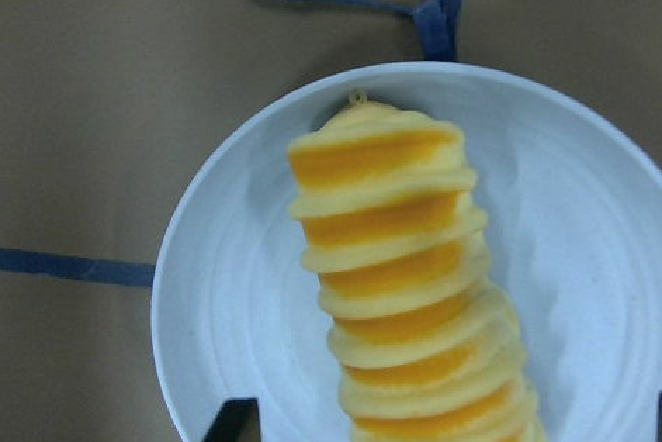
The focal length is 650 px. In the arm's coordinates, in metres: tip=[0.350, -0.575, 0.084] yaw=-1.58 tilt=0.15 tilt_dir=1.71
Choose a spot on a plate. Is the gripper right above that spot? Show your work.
Plate: at (602, 256)
Going straight down, the gripper lands at: (466, 336)
Offset right in the image ≈ 0.046 m
Offset up in the image ≈ 0.016 m
Image right, in the arm's axes = (cos(yaw), sin(yaw)) = (cos(-1.58), sin(-1.58)) = (-0.009, -1.000)
Image up, in the arm's axes = (-sin(yaw), cos(yaw)) = (1.000, -0.009)
Move = offset right · image right + offset up · image up = 0.046 · (-0.009, -1.000) + 0.016 · (1.000, -0.009) = (0.016, -0.046) m
Goal = tip + move = (0.350, -0.575) + (0.016, -0.046) = (0.366, -0.621) m
Distance to move = √(0.016² + (-0.046)²) = 0.049 m
Lined up (within 0.02 m)? 0.049 ≥ 0.02, so no
